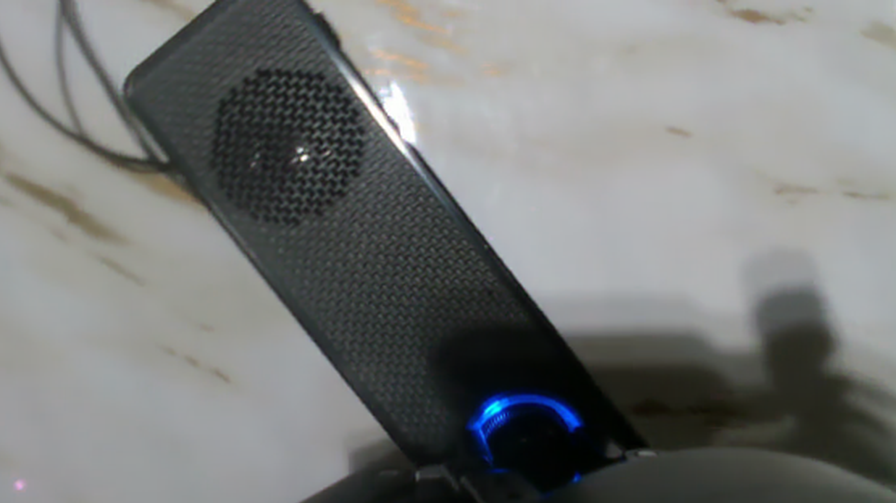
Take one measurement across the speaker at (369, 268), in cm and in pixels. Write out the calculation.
True span ≈ 6.2 cm
Opposite edges: (299, 322), (456, 203)
Span in pixels = √((456 - 299)² + (322 - 203)²) = 197 px
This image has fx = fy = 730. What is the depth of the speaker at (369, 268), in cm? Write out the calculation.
Distance from the camera = focal length · true span / span in pixels = 730 · 6.2 / 197 = 23.0 cm
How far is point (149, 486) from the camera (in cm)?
28.1
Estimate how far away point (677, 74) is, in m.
0.26
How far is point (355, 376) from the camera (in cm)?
23.4
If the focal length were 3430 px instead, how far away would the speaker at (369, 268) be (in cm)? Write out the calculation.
Distance from the camera = focal length · true span / span in pixels = 3430 · 6.2 / 197 = 107.9 cm
